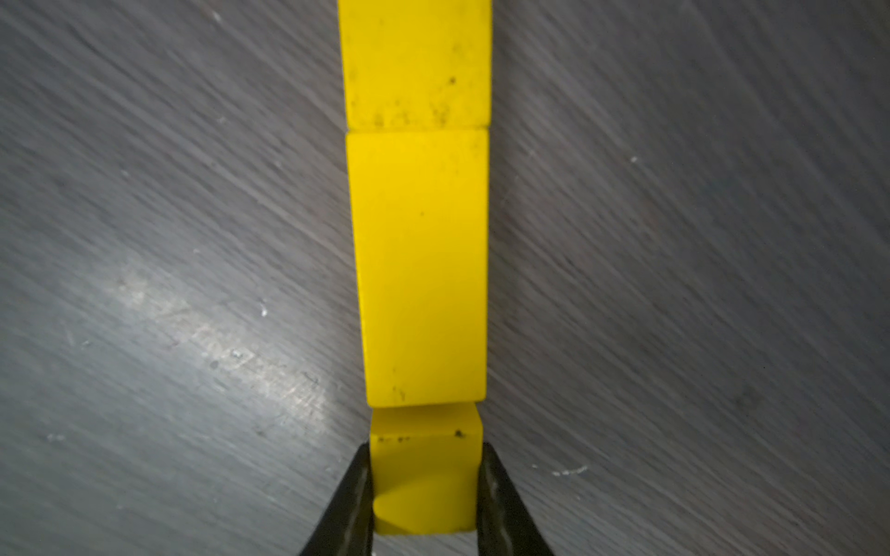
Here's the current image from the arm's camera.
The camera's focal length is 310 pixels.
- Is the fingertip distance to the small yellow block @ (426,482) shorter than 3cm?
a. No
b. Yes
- b. Yes
